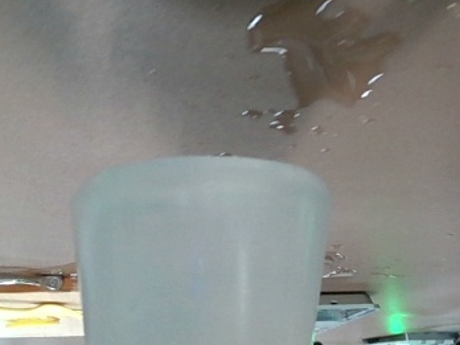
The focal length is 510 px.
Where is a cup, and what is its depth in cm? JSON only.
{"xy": [201, 247], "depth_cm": 10.5}
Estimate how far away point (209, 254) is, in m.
0.105
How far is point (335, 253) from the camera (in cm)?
45.2
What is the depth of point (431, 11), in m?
0.165
